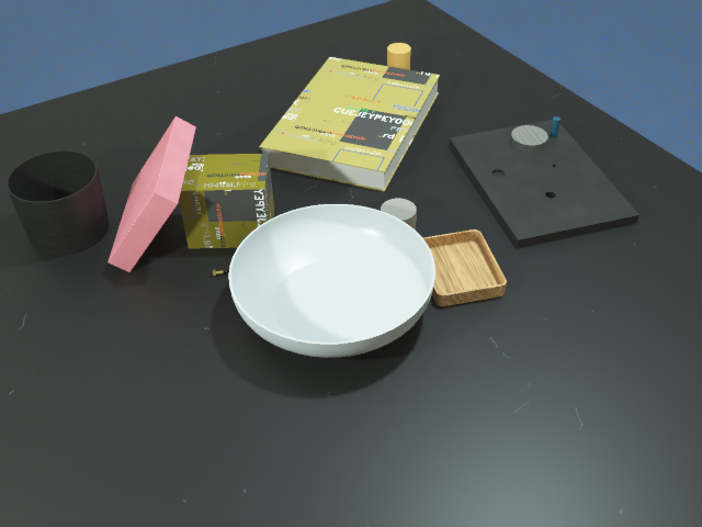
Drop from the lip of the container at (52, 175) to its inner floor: 2.5 inches
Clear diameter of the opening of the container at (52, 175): 3.3 inches
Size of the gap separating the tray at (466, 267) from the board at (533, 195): 1.3 inches
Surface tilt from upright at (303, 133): 90°
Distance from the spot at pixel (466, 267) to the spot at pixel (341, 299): 5.2 inches
